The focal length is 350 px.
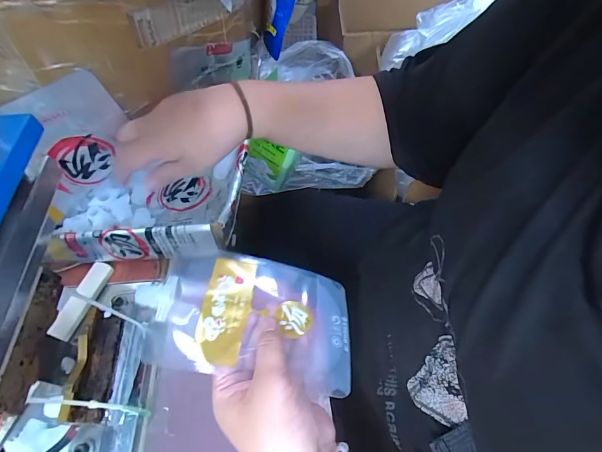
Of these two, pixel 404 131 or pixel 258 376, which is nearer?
pixel 258 376

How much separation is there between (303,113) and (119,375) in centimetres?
32.4

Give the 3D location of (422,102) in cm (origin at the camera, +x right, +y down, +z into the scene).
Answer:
(12.7, -12.9, 37.0)

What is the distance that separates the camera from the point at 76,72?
1.069 feet

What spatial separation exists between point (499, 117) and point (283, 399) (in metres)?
0.25

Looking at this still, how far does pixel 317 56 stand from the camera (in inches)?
30.70

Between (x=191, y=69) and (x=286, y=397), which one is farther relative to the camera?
(x=191, y=69)

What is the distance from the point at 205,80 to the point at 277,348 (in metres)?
0.32

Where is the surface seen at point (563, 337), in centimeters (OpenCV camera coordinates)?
(12.9, 5.5, 17.4)

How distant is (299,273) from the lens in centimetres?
35.9

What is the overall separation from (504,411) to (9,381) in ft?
1.00

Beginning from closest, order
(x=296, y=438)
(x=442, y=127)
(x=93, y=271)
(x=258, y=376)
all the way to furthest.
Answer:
(x=296, y=438)
(x=258, y=376)
(x=442, y=127)
(x=93, y=271)

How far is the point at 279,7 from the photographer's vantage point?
0.47 metres

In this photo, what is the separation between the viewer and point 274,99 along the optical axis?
1.103ft

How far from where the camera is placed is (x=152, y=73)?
1.209 ft

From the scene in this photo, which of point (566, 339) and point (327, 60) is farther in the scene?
point (327, 60)

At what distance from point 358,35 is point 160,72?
60.7 centimetres

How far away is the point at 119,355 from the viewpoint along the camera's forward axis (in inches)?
14.37

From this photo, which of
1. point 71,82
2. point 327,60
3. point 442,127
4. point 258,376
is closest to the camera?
point 258,376

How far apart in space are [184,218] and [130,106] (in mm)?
144

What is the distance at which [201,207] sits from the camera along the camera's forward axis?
0.46 metres

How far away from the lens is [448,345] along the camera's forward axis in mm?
264

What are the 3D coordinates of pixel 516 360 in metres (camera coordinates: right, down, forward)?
(0.116, 0.072, 0.190)
